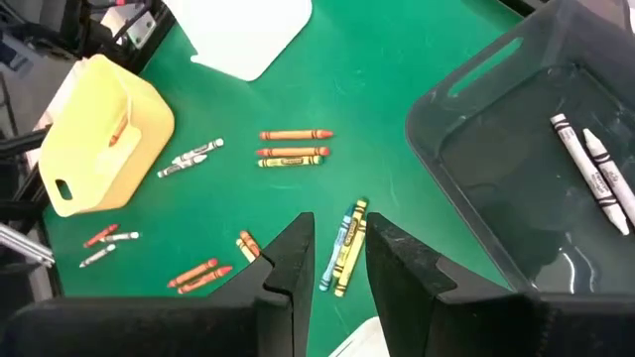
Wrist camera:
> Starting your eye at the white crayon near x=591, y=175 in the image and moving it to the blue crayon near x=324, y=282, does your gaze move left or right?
left
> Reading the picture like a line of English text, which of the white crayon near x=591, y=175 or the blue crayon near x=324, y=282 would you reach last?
the white crayon
